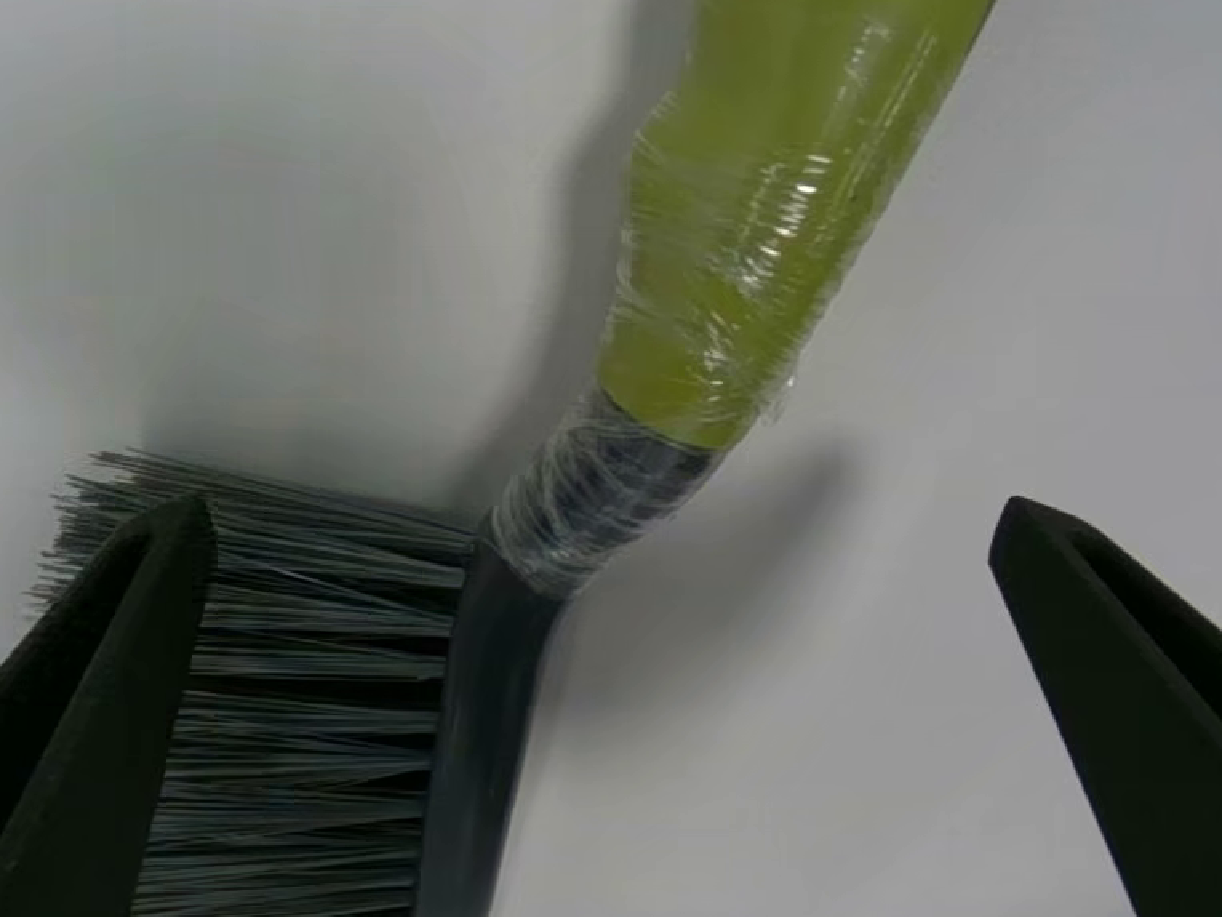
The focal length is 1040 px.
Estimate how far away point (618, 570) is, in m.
0.17
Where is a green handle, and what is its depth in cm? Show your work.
Pixel: (776, 143)
Edges: (651, 116), (866, 233)
Size in pixels = sqrt((866 - 651)^2 + (233 - 116)^2) = 245 px
True size: about 2.7 cm
Depth = focal length * true size / size in pixels = 1040 * 2.7 / 245 = 11.5 cm
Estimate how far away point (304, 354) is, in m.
0.16
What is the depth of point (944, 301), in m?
0.14
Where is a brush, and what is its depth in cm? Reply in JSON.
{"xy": [314, 890], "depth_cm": 16.2}
